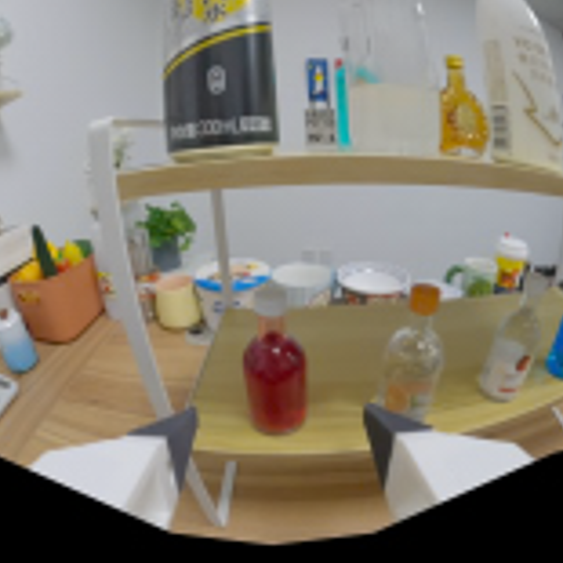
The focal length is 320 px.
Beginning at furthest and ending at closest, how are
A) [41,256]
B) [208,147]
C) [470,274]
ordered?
[470,274] → [41,256] → [208,147]

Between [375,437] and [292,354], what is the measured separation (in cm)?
7.4

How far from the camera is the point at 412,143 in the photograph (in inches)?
4.93

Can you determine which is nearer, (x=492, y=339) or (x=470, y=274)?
(x=492, y=339)

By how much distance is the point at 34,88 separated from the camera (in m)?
0.66

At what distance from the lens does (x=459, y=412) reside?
191mm

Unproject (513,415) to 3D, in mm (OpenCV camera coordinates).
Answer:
(173, 104, 171)

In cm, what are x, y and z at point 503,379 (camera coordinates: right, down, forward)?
(16.1, 7.4, 18.0)

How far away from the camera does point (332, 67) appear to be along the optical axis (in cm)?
156.7

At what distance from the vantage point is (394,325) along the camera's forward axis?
1.019 ft

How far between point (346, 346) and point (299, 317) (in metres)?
0.07

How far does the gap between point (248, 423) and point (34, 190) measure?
1065 mm

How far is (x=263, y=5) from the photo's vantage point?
104 millimetres

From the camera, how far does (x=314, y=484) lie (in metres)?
0.30

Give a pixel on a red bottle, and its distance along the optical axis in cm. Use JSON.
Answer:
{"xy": [274, 379], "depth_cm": 17.0}

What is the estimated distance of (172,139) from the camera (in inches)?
4.87

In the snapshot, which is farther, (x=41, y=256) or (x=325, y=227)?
(x=325, y=227)

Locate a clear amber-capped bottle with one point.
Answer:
(412, 361)

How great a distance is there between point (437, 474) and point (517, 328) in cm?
16.1
